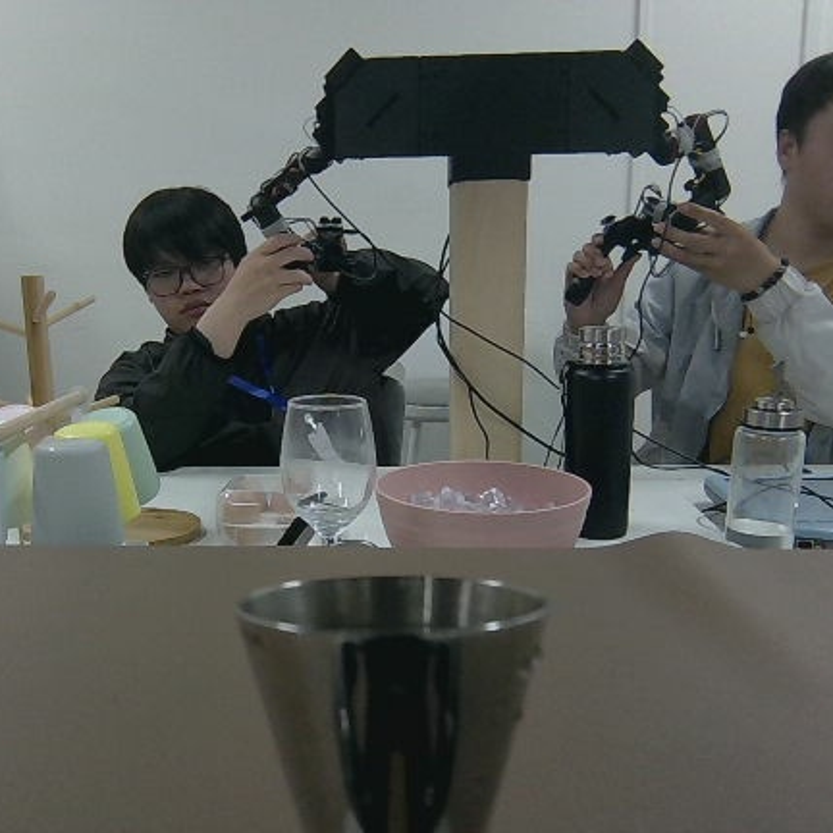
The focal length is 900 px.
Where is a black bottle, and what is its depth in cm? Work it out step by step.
Position in the image: (598, 400)
Edges: (565, 432), (631, 432)
Apparent size = 631 - 565 = 66 px
Real size ~ 6.7 cm
Distance = focal length * real size / apparent size = 900 * 6.7 / 66 = 91.4 cm
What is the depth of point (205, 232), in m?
1.450
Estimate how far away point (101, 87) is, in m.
2.373
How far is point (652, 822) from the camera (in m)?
0.326
